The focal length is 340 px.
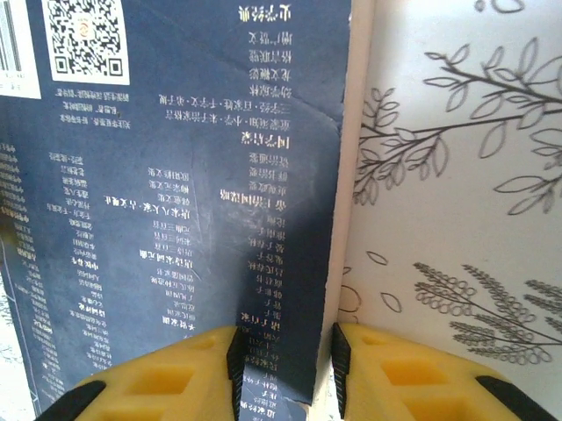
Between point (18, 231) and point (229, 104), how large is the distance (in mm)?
91

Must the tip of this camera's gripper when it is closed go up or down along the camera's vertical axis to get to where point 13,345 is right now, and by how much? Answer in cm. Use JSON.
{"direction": "down", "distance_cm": 2.9}

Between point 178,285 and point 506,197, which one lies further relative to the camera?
point 178,285

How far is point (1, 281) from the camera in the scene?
0.449 ft

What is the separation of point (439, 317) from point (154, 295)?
7.6 cm

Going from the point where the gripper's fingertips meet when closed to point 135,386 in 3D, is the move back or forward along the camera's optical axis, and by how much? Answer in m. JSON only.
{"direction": "back", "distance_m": 0.031}

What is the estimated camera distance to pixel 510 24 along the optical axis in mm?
60

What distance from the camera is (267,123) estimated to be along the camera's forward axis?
71 millimetres

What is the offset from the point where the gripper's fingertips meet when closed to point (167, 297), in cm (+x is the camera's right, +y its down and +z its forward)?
(-3.4, -1.1, 0.3)

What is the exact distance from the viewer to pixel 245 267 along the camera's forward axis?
3.31 inches

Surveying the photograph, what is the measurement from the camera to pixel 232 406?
0.078 m

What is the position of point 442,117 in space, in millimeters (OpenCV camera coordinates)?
(32, -19, 68)

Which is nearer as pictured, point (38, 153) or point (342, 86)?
point (342, 86)

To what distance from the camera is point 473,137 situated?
67mm

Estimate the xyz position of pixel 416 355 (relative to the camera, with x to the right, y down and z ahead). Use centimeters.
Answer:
(2.8, 3.0, 7.1)

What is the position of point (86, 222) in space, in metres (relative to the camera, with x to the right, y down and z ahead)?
(-0.057, 0.004, 0.099)

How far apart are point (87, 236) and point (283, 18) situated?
8.1 centimetres

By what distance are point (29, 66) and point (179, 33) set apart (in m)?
0.047

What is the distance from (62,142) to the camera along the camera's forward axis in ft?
0.303

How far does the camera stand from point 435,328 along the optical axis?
0.081 m

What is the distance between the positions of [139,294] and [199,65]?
66 mm

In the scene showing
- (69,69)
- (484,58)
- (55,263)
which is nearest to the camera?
(484,58)

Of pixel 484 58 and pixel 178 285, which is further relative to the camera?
pixel 178 285

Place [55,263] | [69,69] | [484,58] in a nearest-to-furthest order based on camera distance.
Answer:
[484,58]
[69,69]
[55,263]

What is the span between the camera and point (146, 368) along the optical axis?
68 mm

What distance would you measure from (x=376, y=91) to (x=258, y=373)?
3.05 inches

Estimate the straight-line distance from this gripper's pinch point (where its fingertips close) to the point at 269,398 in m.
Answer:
0.017
